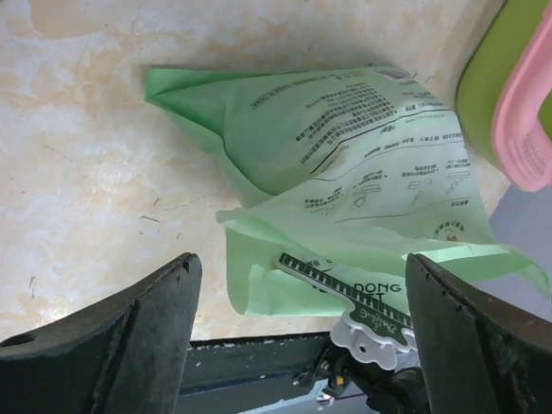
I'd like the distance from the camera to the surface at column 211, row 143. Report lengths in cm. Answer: 29.2 cm.
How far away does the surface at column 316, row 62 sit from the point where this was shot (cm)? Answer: 35.7 cm.
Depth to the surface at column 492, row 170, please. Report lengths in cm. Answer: 68.0 cm.
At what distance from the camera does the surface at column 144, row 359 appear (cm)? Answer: 9.9 cm.
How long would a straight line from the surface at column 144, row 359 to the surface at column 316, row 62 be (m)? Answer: 0.312 m.
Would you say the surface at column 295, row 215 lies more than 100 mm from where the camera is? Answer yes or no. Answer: Yes.
